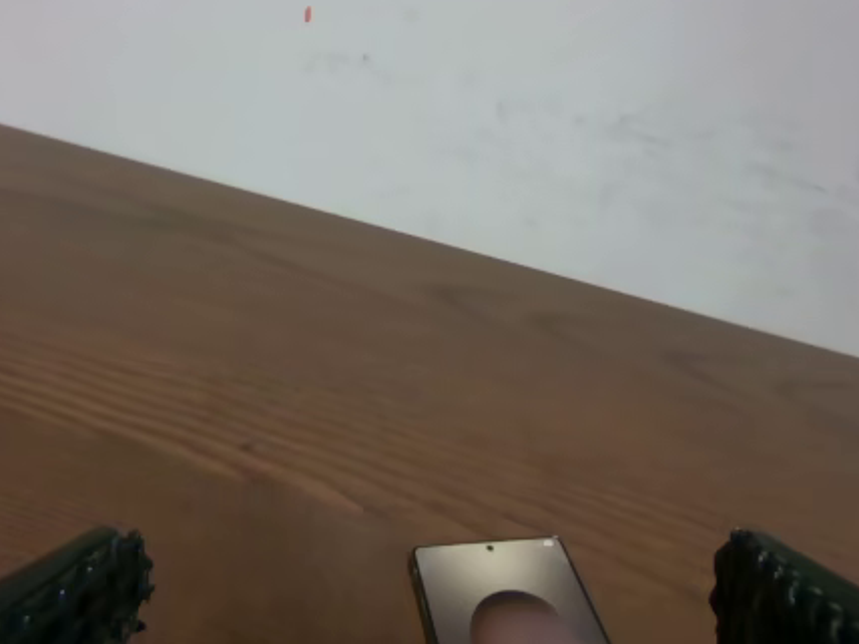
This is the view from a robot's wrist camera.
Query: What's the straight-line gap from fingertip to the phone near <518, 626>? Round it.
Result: 20 centimeters.
